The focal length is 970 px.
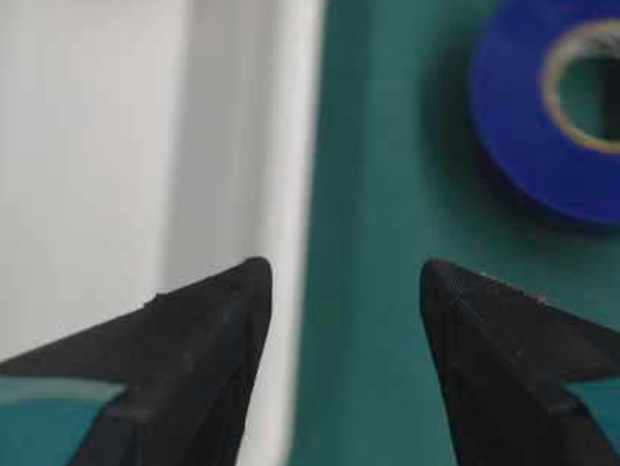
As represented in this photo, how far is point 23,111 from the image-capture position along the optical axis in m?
0.278

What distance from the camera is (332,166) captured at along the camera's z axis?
27.2cm

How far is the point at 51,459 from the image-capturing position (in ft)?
0.247

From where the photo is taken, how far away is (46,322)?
0.865 ft

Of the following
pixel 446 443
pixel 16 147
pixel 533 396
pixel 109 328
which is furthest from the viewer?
pixel 16 147

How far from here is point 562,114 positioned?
0.896 ft

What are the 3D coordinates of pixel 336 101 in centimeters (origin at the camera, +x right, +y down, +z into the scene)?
(0.7, -3.7, 27.6)

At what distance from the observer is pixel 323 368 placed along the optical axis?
0.259 m

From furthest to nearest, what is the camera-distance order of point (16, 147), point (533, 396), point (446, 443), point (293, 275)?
point (16, 147)
point (446, 443)
point (293, 275)
point (533, 396)

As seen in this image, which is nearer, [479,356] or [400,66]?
[479,356]

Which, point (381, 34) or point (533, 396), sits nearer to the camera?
point (533, 396)

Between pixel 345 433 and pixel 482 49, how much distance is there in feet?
0.354

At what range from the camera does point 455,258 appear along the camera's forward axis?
0.265 m

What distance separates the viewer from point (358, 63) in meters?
0.279

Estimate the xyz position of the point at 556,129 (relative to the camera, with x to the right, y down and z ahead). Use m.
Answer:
(0.064, -0.027, 0.254)

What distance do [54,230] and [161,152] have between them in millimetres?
36

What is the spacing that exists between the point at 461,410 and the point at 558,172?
0.415ft

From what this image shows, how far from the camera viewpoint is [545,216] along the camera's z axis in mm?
258

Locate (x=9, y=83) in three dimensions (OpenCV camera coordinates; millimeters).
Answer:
(-86, -43, 280)

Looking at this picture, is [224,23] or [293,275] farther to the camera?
[224,23]

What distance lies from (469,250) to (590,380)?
176 millimetres

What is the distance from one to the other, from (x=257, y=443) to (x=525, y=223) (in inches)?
3.94

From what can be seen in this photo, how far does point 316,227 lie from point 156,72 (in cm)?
6.4
